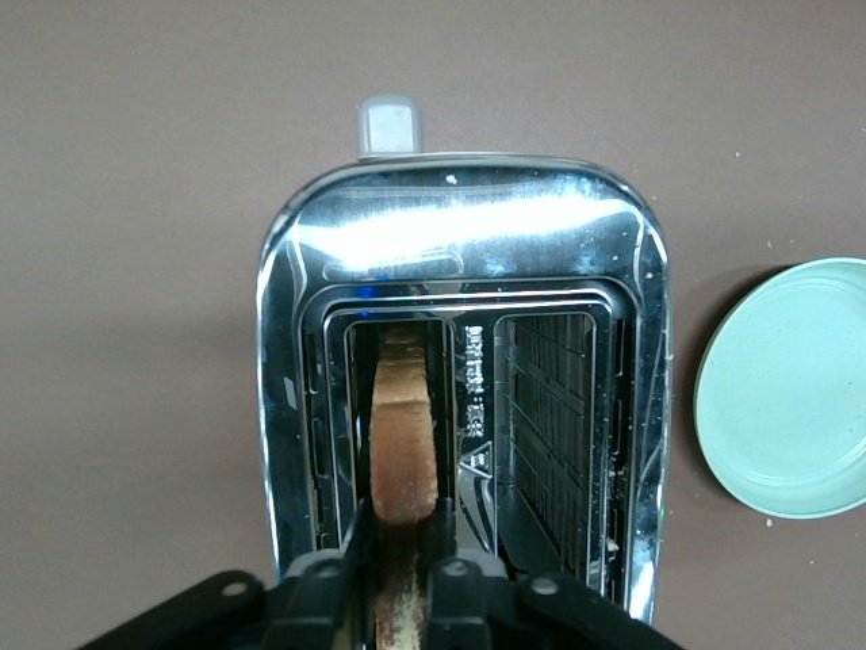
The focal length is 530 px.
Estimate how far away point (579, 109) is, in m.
0.357
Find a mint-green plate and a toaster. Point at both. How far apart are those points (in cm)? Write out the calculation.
Mint-green plate: pixel (780, 396), depth: about 40.3 cm
Toaster: pixel (524, 263), depth: about 17.9 cm
Difference in the image plane: about 24.7 cm
Depth difference = 40.3 - 17.9 = 22.4 cm
Distance = sqrt(difference in the image plane^2 + depth difference^2) = sqrt(24.7^2 + 22.4^2) = 33.3 cm
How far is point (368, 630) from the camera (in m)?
0.135
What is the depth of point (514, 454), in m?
0.296
